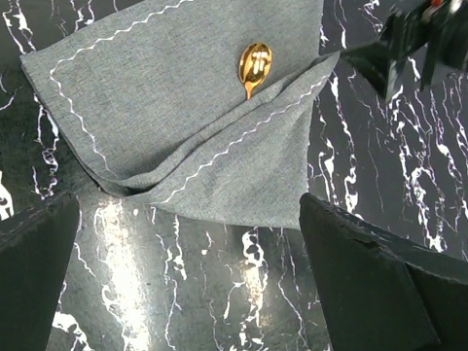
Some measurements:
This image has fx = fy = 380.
1. Please estimate the real-world length of the spoon, taking its longest visible dimension. In centimeters, please. Number only.
5.9
